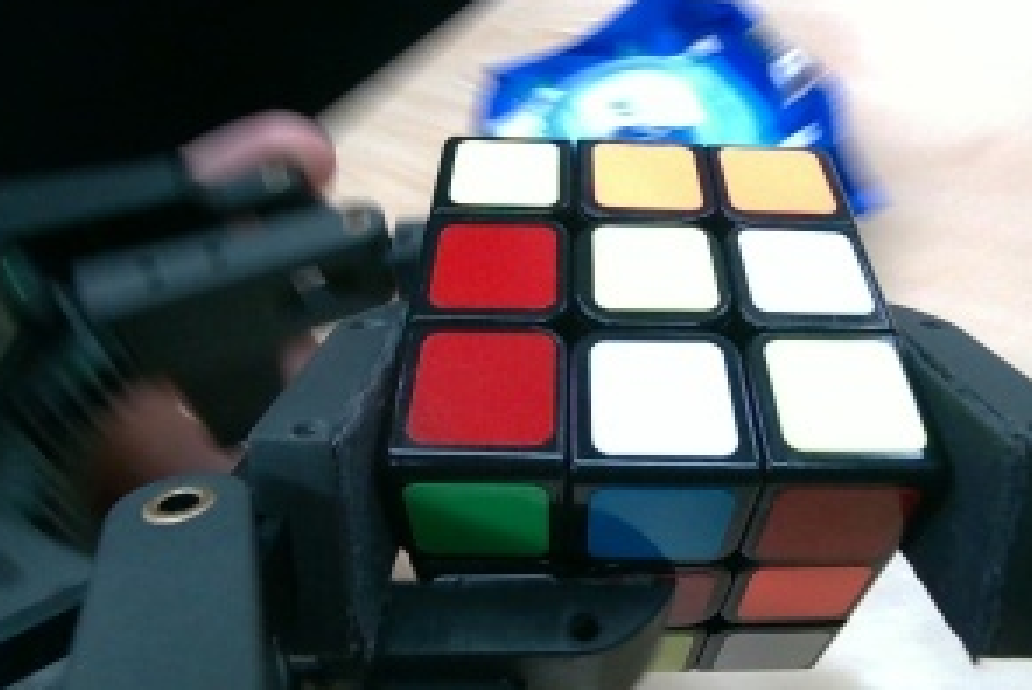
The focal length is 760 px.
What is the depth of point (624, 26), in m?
0.376
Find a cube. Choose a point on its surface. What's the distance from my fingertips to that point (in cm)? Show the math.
Where the fingertips would meet: at (635, 352), depth ≈ 11.2 cm
Cube: at (659, 278), depth ≈ 8.2 cm
Forward = object depth - fingertip depth = 8.2 - 11.2 = -3.0 cm
Right of the fingertips ≈ 0.0 cm
Down from the fingertips ≈ -1.0 cm
Straight-line distance = √(forward² + right² + down²) = √((-3.0)² + 0.0² + (-1.0)²) = 3.2 cm
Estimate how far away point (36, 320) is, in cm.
11.0
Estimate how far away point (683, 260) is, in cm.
8.5
